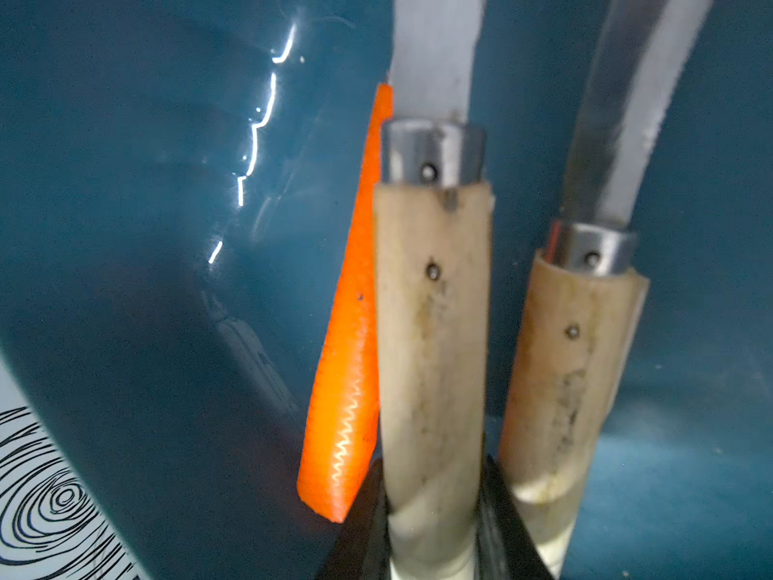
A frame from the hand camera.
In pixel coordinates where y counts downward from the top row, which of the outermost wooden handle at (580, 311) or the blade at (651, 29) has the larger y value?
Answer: the outermost wooden handle
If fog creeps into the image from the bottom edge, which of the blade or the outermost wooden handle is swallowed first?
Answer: the outermost wooden handle
